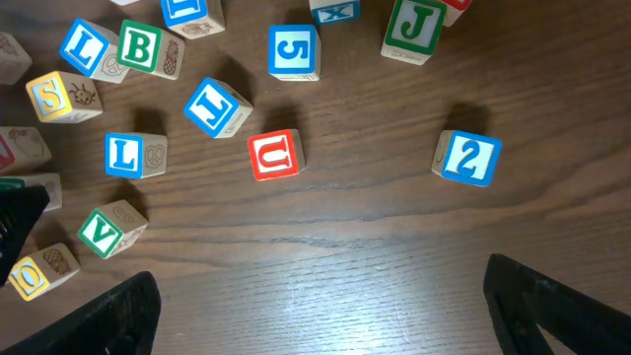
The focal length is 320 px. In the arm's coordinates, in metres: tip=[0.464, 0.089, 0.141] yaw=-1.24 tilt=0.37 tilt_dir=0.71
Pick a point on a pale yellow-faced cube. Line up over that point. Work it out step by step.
Pale yellow-faced cube: pixel (62, 92)
Spot straight below the gripper: (341, 206)
Gap right in the image ~ -0.199 m
Gap up in the image ~ 0.083 m
Image right, in the arm's axes = (cos(yaw), sin(yaw)) = (cos(-1.24), sin(-1.24)) = (0.325, -0.946)
Image up, in the arm's axes = (-sin(yaw), cos(yaw)) = (0.946, 0.325)
Move = gap right * image right + gap up * image up = -0.199 * (0.325, -0.946) + 0.083 * (0.946, 0.325) = (0.014, 0.215) m
Goal = tip + move = (0.464, 0.089) + (0.014, 0.215) = (0.478, 0.304) m
Distance to move = sqrt(0.014**2 + 0.215**2) = 0.215 m
Lined up already (within 0.02 m)? 0.215 >= 0.02, so no
